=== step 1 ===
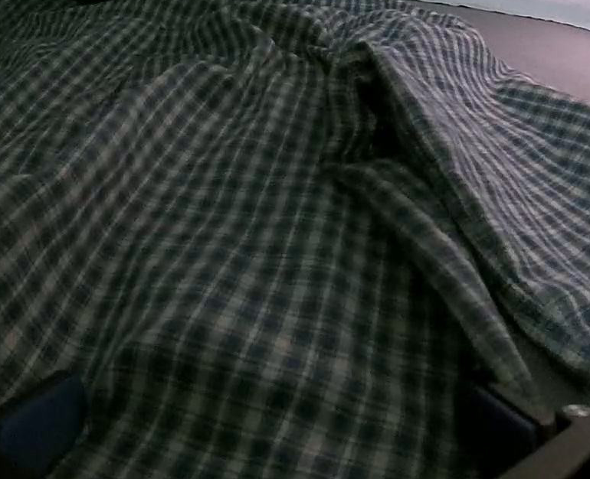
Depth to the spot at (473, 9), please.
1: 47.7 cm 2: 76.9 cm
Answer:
1
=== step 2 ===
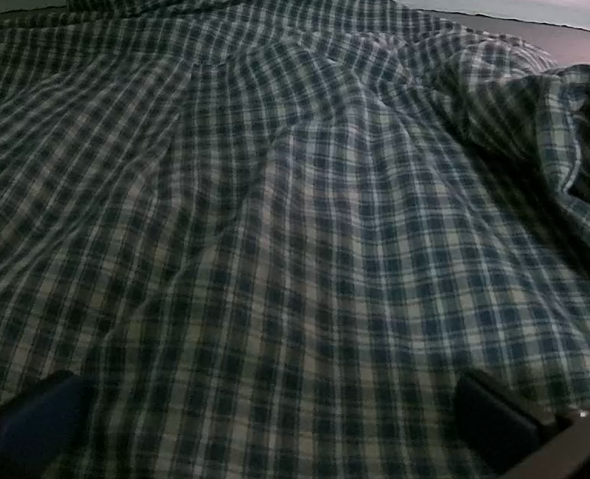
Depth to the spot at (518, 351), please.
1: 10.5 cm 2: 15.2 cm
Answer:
2
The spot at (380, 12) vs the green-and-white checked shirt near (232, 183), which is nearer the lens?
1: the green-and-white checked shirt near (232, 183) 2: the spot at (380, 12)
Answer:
1
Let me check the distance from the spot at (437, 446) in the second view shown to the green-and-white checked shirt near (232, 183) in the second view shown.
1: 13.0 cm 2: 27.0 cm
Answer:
1
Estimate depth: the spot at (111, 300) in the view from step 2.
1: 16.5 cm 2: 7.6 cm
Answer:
1
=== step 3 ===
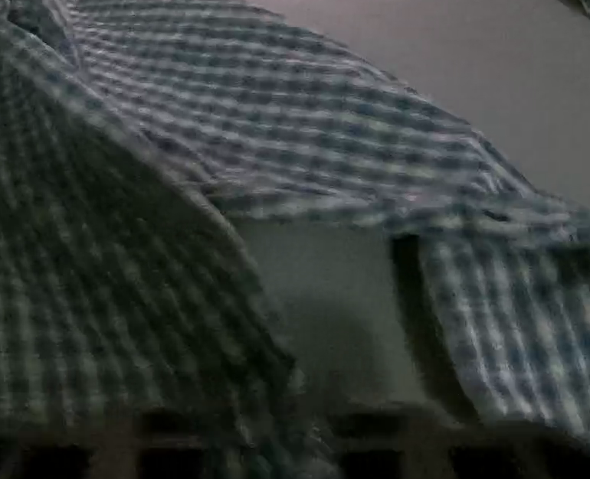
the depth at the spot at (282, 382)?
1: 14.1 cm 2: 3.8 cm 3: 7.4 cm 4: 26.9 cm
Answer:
1
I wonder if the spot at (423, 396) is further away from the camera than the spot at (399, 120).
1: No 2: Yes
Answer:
1
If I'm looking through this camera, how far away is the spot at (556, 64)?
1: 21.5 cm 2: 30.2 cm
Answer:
2
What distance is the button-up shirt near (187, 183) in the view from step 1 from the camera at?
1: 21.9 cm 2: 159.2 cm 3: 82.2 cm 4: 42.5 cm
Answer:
1
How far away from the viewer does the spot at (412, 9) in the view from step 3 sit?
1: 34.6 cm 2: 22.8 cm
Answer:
1
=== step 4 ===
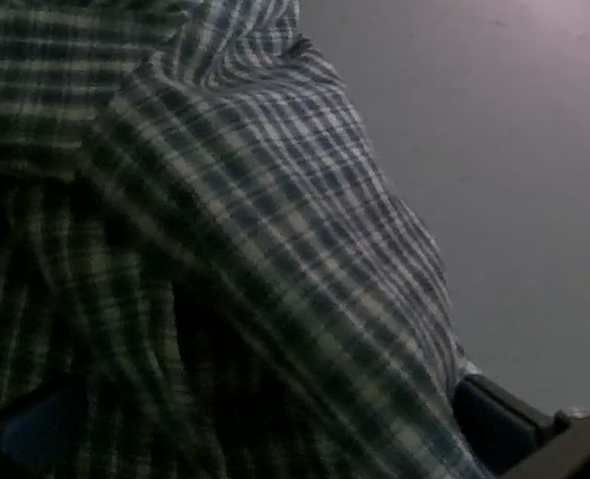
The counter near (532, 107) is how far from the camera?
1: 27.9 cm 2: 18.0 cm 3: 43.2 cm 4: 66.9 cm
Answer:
1
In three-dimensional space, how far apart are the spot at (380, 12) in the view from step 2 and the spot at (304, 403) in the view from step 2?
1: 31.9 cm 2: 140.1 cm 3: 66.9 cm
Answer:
1
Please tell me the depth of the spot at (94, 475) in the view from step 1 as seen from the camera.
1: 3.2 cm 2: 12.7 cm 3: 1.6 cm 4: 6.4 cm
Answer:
2
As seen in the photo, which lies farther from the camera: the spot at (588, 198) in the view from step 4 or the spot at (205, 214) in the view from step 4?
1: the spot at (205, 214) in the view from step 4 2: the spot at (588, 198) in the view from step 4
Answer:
2
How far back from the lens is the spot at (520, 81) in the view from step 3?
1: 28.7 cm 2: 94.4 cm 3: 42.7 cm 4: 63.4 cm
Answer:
1
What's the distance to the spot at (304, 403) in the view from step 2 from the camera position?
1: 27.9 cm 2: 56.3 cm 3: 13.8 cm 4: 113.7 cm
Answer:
3
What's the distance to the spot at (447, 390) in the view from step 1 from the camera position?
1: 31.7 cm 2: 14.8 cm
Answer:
2
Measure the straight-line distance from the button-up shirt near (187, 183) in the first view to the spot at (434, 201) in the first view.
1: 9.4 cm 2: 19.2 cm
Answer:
1
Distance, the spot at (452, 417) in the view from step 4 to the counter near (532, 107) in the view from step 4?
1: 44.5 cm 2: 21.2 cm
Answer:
2
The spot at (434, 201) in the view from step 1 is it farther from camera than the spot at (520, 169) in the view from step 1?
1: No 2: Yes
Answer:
1
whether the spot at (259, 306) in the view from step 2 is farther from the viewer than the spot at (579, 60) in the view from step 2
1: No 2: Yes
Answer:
1
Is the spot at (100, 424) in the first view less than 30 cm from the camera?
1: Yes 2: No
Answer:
1
